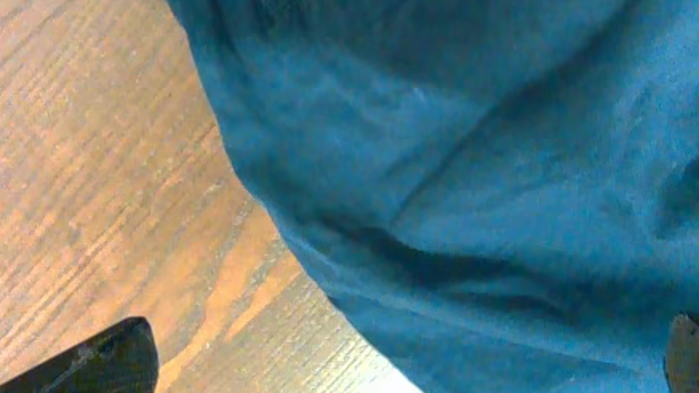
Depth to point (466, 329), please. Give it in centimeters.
Approx. 22.0 centimetres.

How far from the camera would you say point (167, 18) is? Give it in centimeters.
Approx. 28.8 centimetres.

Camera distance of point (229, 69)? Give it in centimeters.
Approx. 24.9 centimetres.

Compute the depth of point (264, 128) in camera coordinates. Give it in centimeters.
Approx. 24.8 centimetres.

